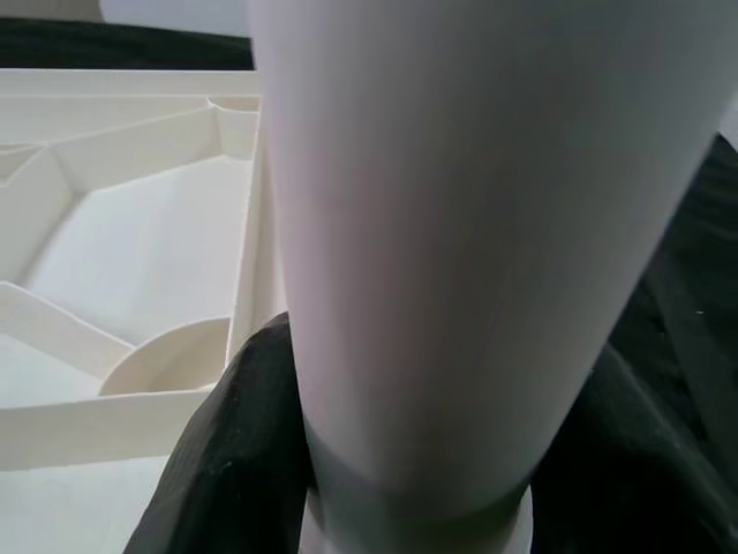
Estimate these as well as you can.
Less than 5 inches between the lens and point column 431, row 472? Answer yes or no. yes
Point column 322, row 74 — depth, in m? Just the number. 0.047
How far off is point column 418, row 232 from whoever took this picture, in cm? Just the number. 5.1
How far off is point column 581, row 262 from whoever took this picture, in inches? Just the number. 2.1
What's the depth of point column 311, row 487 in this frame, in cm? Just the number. 6.8
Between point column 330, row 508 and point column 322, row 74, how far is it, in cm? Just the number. 5.7
